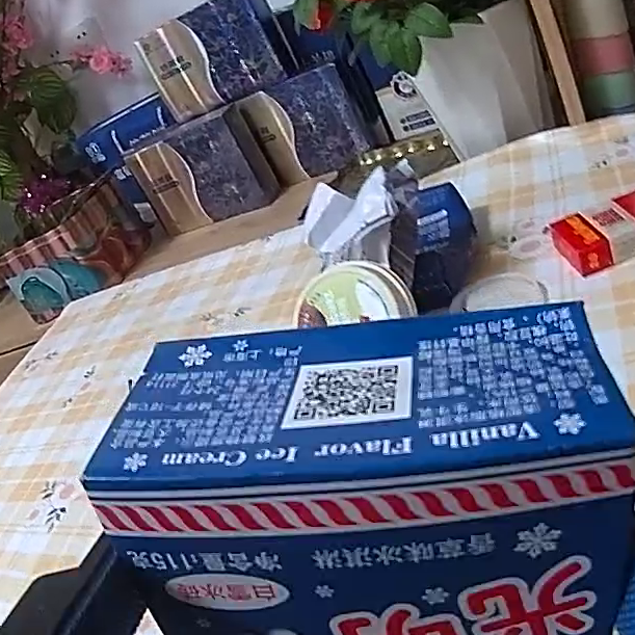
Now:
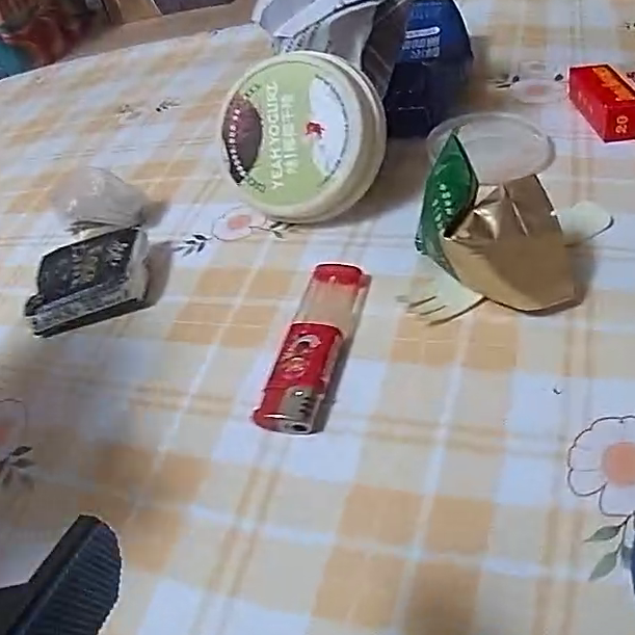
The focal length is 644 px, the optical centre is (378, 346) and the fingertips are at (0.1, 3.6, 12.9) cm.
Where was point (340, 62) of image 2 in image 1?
[374, 266]
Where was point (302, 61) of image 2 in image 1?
[346, 271]
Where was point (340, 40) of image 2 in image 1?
[370, 249]
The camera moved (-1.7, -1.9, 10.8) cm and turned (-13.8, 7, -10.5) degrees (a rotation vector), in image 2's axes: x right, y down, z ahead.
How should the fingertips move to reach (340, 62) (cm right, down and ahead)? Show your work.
In image 1: (374, 266)
Lens distortion: too large to triangulate
Depth by eye ≈ 29.0 cm
Right of the camera ≈ -1.8 cm
Down from the camera ≈ -13.7 cm
From the fingertips = (right, down, depth) - fingertips = (-1.8, -13.7, 29.0) - (0.1, 3.6, 12.9) = (-1.9, -17.3, 16.1) cm
Would closing now pinch that exact spot? no
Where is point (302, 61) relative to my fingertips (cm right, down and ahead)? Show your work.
In image 1: (346, 271)
Lens distortion: too large to triangulate
Depth by eye ≈ 28.6 cm
Right of the camera ≈ -3.6 cm
Down from the camera ≈ -13.6 cm
From the fingertips = (right, down, depth) - fingertips = (-3.6, -13.6, 28.6) - (0.1, 3.6, 12.9) = (-3.7, -17.2, 15.7) cm
Would closing now pinch that exact spot? no
